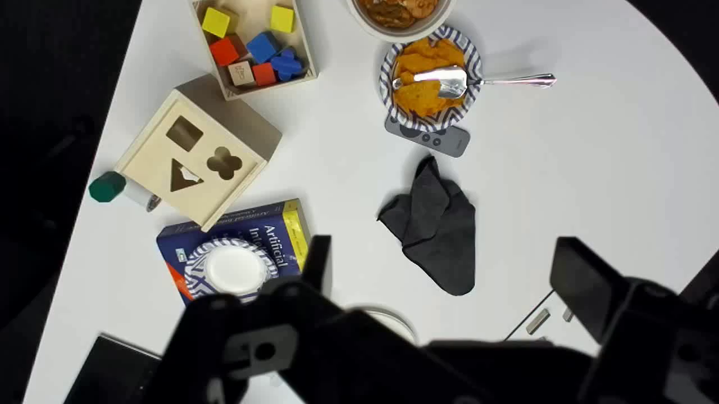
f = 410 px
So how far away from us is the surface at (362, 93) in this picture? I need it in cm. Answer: Estimated at 64 centimeters.
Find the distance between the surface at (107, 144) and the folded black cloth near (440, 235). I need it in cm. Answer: It comes to 56 centimeters.
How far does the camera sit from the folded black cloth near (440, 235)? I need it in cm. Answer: I'd say 71 centimeters.
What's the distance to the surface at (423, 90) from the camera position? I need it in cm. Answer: About 61 centimeters.
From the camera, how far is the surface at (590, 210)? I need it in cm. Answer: 74 centimeters, roughly.
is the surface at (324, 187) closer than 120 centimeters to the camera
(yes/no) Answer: yes
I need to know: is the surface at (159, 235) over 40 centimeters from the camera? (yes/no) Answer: yes
